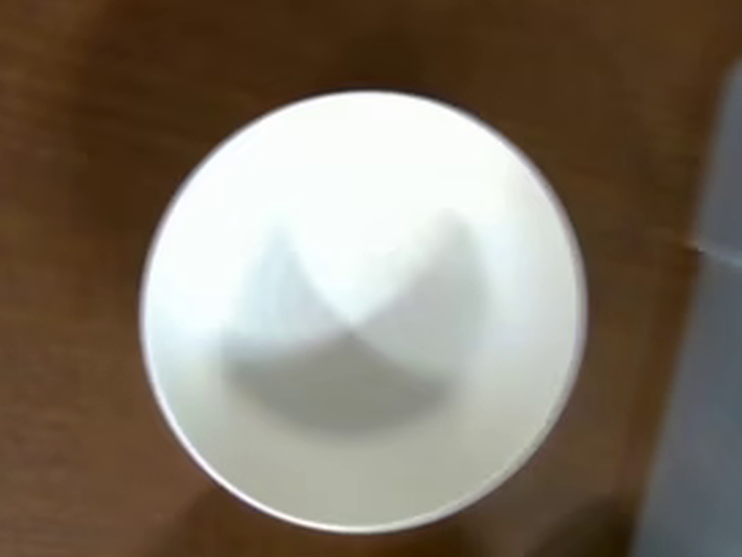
(1) I need the width of the white cup at pixel column 366, row 296. Use a full sentence.
Solution: The real width of the white cup at pixel column 366, row 296 is roughly 121 millimetres.
(2) Depth reading at the white cup at pixel column 366, row 296? Use a full sentence.
Solution: The white cup at pixel column 366, row 296 has a depth from the camera of 286 millimetres.
